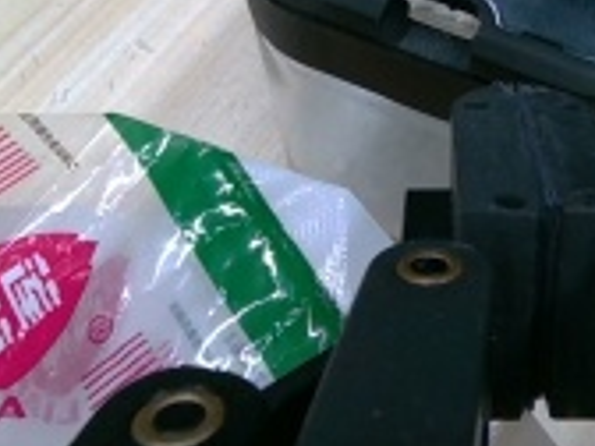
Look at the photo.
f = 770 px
- Depth to the spot at (97, 373), please. Report lengths in m.
- 0.111 m
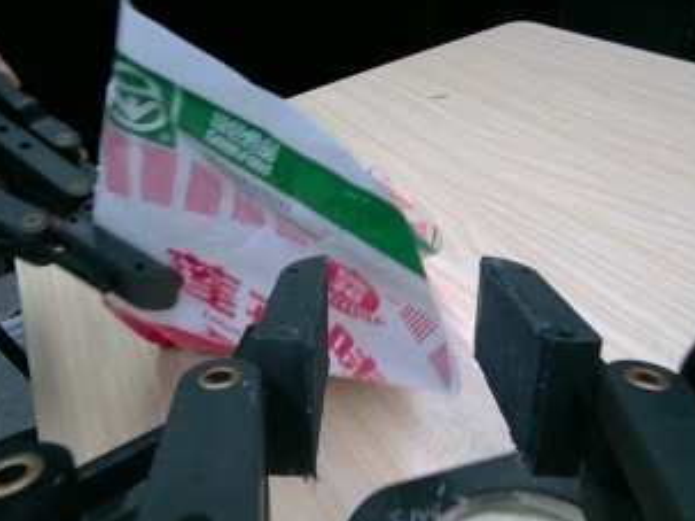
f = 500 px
- Depth to the spot at (666, 44), please. Report lengths in m.
- 1.326 m
